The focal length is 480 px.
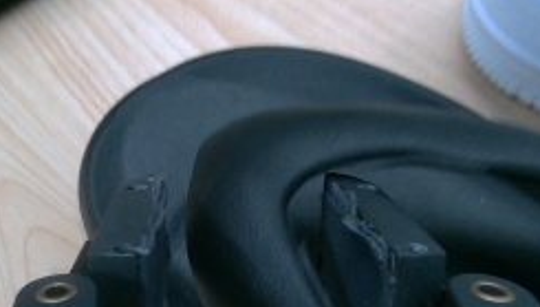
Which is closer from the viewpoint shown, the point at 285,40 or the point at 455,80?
the point at 455,80

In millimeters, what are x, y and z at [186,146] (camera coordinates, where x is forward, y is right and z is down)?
(156, -28, -2)

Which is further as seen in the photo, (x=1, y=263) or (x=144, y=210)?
(x=1, y=263)

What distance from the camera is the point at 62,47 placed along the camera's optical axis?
0.714ft

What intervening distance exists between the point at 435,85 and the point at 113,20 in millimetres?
144

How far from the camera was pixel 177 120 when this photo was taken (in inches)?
6.37

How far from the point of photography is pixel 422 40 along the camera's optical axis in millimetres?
196

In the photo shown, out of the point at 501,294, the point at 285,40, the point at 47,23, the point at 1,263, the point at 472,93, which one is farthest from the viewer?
the point at 47,23

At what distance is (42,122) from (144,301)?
150mm

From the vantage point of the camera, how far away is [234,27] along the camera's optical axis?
0.212 metres

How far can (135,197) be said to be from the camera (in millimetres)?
87

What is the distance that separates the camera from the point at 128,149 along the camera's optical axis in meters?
0.155

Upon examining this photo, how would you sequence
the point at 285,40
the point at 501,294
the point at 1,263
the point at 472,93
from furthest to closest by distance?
the point at 285,40, the point at 472,93, the point at 1,263, the point at 501,294

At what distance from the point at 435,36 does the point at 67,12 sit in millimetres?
169

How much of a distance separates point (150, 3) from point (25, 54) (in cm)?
6.5

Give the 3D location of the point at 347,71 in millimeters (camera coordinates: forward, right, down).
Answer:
(169, 25, -27)

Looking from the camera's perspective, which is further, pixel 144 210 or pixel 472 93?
pixel 472 93

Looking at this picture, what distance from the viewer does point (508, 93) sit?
0.583 feet

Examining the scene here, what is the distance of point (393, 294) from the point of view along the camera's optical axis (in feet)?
0.238

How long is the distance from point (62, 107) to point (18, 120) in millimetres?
20

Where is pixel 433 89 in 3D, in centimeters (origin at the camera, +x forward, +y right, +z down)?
(17.8, 5.6, -2.2)

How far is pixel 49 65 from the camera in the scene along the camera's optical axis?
0.212 meters

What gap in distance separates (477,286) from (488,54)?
11.8cm
